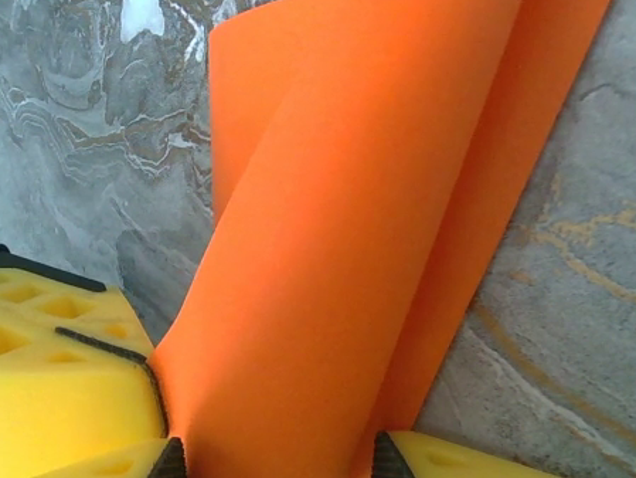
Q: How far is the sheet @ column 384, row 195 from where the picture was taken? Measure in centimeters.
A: That's 7.5 centimeters.
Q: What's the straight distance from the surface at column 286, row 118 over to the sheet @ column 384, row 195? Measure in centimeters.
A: They're about 1.7 centimeters apart.
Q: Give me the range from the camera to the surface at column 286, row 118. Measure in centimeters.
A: The depth is 7.8 centimeters.
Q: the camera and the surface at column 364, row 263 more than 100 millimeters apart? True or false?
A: False.
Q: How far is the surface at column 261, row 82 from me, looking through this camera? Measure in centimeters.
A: Its depth is about 10.8 centimeters.
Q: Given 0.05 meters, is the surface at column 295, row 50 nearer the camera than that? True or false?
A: False.
